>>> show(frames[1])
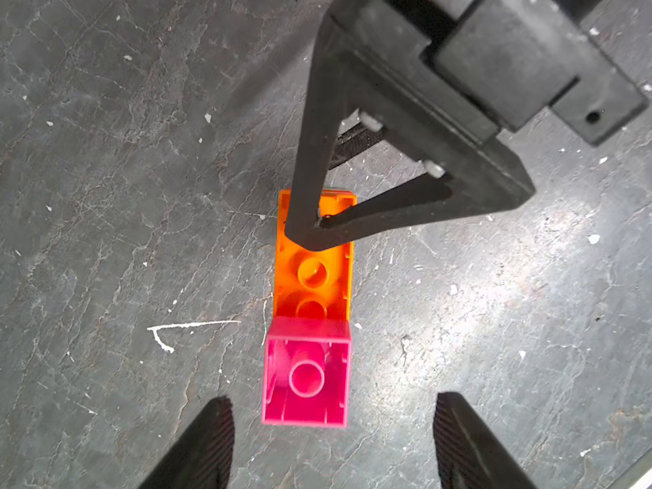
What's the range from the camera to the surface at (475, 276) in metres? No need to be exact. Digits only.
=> 0.29
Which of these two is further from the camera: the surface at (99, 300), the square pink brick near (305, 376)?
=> surface at (99, 300)
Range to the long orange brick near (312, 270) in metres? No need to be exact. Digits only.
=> 0.16
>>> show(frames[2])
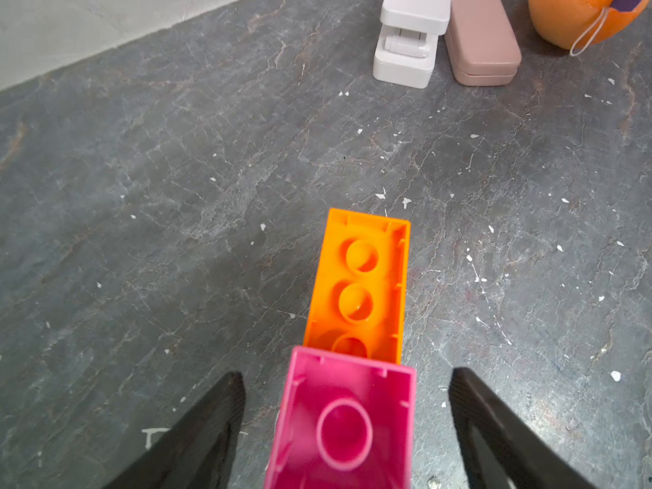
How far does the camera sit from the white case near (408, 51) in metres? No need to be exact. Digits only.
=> 0.28
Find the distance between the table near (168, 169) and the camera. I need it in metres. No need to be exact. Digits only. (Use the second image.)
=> 0.27
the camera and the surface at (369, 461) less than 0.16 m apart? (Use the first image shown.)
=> No
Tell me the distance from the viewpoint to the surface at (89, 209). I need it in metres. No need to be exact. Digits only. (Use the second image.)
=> 0.26
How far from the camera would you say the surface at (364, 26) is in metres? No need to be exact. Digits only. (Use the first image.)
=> 0.08
